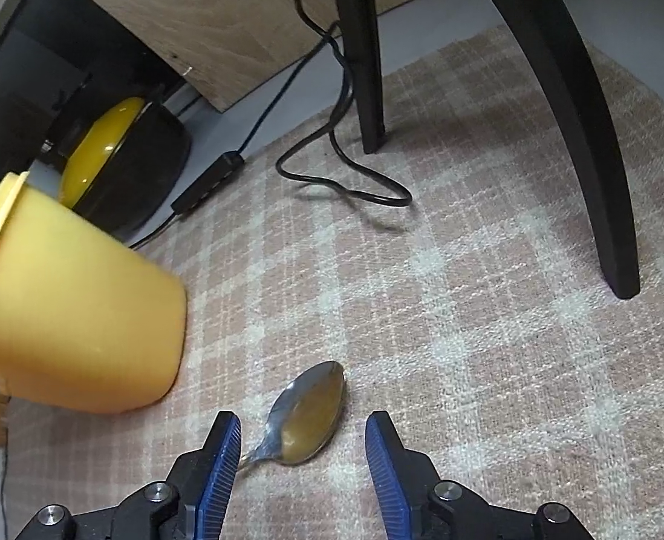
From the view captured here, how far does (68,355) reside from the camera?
0.148 metres

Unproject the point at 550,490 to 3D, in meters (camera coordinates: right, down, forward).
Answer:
(0.070, 0.065, 0.086)

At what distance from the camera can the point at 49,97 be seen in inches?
15.44

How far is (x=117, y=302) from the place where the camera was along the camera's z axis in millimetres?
176

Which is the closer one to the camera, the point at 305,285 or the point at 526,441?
the point at 526,441

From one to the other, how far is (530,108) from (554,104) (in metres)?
0.093

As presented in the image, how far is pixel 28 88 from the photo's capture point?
1.196ft

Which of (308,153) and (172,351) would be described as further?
(308,153)

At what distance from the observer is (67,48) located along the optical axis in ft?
1.125

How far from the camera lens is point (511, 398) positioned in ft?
0.355

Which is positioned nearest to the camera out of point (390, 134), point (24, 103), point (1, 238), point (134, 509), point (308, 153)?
point (134, 509)

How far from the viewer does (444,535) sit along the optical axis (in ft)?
0.198

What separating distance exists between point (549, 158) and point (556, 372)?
9.2 cm

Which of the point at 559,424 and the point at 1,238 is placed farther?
the point at 1,238

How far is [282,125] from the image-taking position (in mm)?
271

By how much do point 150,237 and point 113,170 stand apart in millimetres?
73

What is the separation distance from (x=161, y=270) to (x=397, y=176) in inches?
6.11

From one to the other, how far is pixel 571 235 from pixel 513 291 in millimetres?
33

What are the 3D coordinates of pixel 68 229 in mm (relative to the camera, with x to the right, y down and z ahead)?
(-138, -27, 161)

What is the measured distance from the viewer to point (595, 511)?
0.243 feet

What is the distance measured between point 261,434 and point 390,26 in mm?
321

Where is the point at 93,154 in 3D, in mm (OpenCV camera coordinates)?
(-216, -117, 283)

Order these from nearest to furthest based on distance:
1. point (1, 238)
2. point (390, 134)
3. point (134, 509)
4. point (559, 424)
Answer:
point (134, 509)
point (559, 424)
point (1, 238)
point (390, 134)
